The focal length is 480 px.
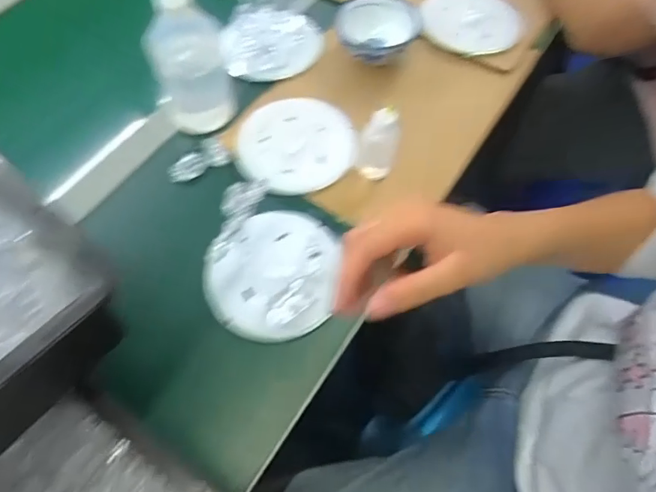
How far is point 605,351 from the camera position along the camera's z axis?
49.3 centimetres

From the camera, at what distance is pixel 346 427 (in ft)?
3.579

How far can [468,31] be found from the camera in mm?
614

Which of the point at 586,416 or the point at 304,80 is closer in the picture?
the point at 586,416

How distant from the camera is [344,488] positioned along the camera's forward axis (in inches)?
20.16

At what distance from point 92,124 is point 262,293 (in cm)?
52.8

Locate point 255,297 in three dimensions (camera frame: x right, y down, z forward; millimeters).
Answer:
(-69, 47, 449)

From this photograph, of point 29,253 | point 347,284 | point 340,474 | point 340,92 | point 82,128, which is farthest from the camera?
point 82,128

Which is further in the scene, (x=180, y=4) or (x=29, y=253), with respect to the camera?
(x=180, y=4)

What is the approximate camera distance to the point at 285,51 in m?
0.608

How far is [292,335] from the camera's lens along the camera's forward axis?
1.453 ft

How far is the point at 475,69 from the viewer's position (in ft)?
1.981

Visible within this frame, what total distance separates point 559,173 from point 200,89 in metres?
0.658

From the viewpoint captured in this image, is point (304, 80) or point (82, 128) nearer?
point (304, 80)

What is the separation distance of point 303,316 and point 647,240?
0.910 feet

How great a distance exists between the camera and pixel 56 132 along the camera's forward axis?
77.2 cm

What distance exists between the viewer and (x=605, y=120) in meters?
0.790

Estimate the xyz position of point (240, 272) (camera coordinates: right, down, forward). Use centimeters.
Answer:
(-8.5, 2.5, 46.1)

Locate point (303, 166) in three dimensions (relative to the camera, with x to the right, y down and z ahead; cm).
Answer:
(-2.8, -8.8, 52.6)

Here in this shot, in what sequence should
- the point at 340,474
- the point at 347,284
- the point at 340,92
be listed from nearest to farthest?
the point at 347,284
the point at 340,474
the point at 340,92

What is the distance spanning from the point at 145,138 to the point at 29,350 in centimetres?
33.0

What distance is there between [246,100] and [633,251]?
42.3cm

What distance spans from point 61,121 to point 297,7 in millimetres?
430
